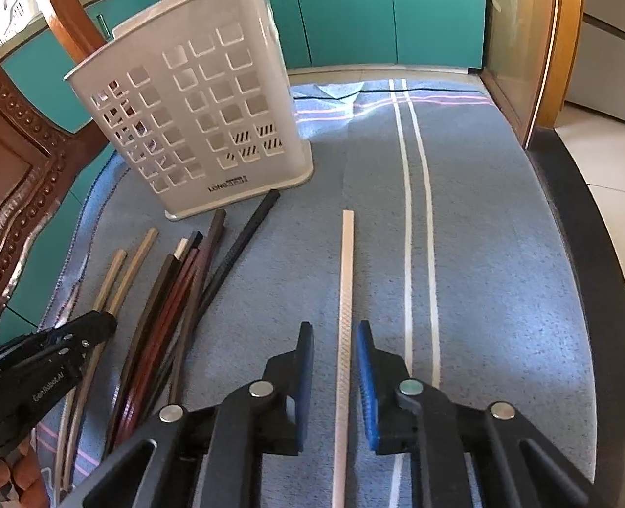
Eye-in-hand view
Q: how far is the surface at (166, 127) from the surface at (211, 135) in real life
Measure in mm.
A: 34
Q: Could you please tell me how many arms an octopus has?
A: Eight arms
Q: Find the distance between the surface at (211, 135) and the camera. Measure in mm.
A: 191
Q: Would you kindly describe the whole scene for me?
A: A black gripper is open around a single light-coloured stick lying on a table covered with a blue-grey striped cloth. To the left is a group of brown, black and reddish sticks, with another black gripper near the edge of the photo. A pale plastic basket with square holes stands behind them, and there are teal panels in the background.
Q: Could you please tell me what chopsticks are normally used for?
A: Picking up and eating food
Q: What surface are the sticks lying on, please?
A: They are lying on a blue-grey cloth with pale stripes.
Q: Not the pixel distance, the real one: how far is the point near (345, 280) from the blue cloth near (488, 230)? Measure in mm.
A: 93
